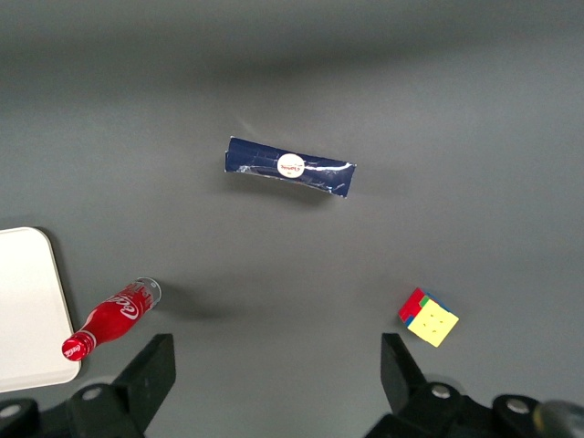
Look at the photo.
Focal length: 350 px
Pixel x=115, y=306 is 107 millimetres above the table.
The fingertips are 407 millimetres off the table.
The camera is 553 millimetres above the table.
